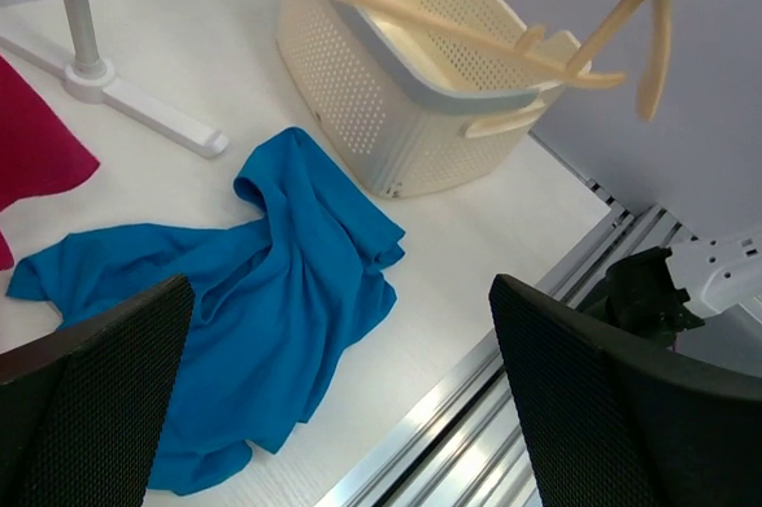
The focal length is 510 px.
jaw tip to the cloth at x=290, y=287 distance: 33.4 cm.
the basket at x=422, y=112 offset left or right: Right 7.3 cm.
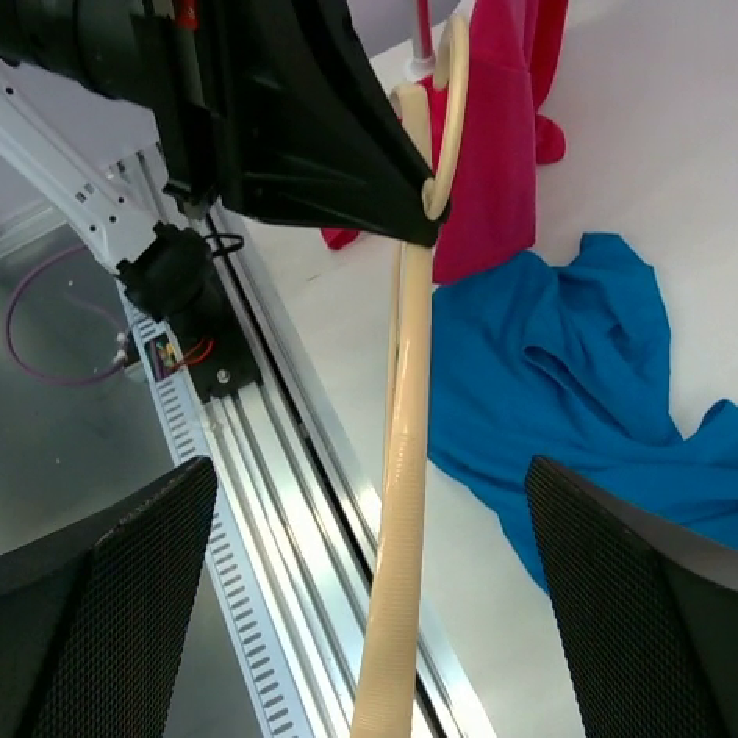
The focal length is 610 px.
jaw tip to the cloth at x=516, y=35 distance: 38.9 cm.
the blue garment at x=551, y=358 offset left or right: Right 15.6 cm.
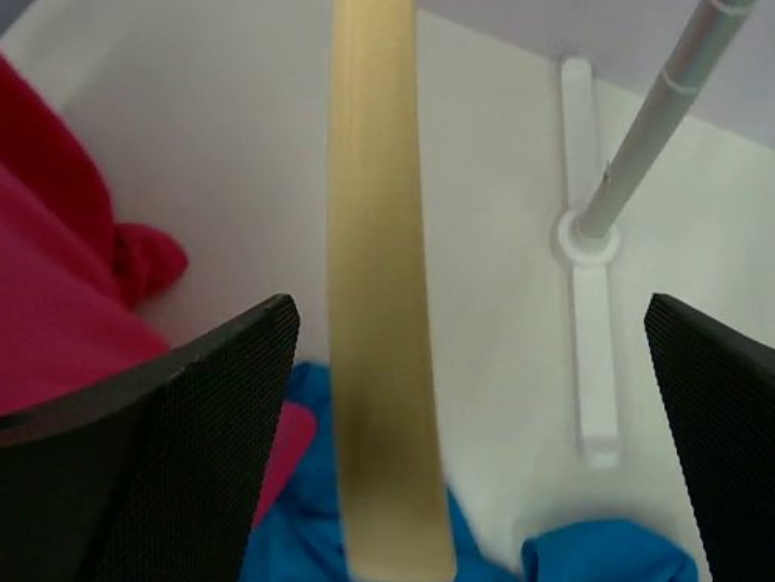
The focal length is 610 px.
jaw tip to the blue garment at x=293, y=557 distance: 33.3 cm.
